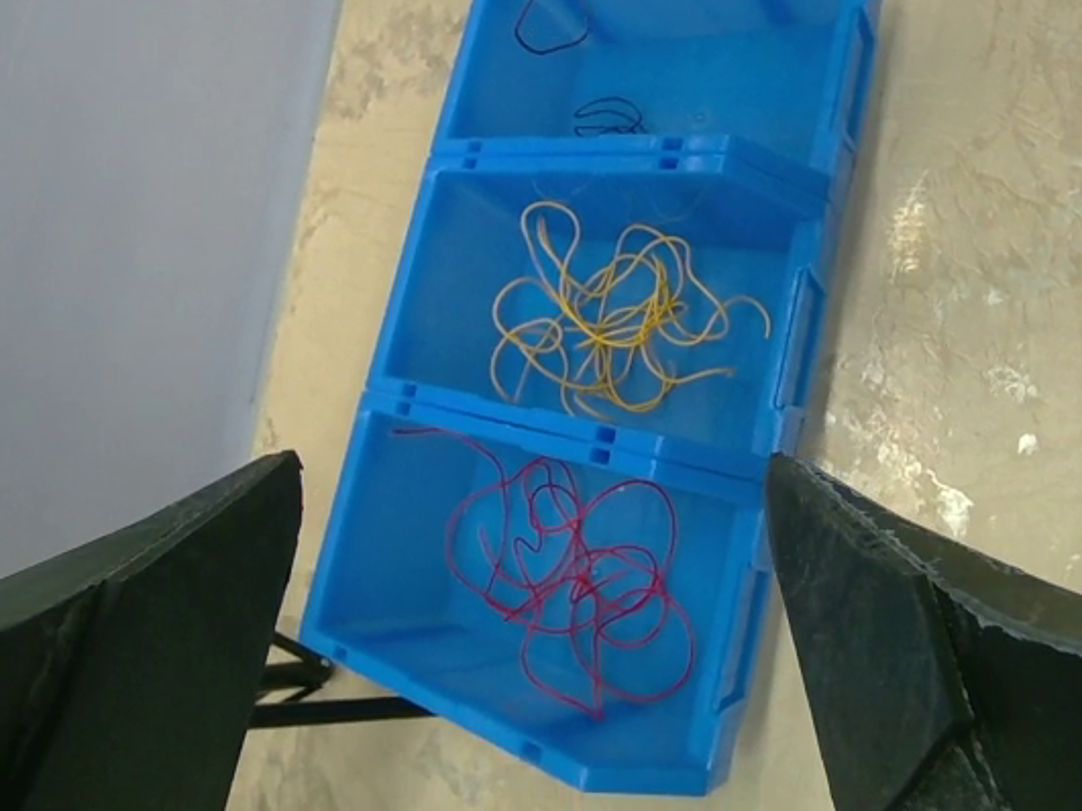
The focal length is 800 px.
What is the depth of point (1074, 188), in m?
0.406
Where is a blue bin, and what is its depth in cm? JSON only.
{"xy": [390, 614], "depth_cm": 50.0}
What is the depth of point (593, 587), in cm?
48.5
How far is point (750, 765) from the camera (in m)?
0.421
